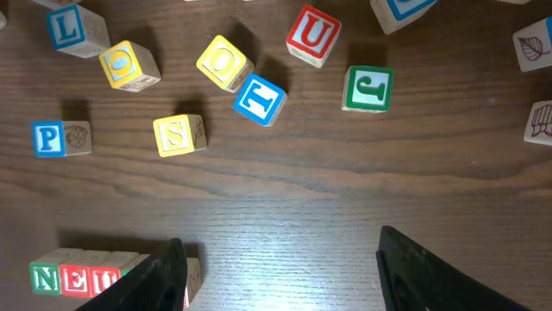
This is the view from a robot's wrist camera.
Question: In pixel coordinates, is x of the wooden cube seen at (313, 35) minus x of the yellow-topped cube seen at (181, 138) positive or negative?
Answer: positive

Question: To push the yellow-topped cube seen at (181, 138) aside, should the gripper travel along the left or right part of the frame?
Answer: left

Question: When the block seen at (78, 27) is spotted after the wooden cube seen at (313, 35) during a straight side-to-side glance across the photo, toward which side, right or left, is the glance moving?
Answer: left

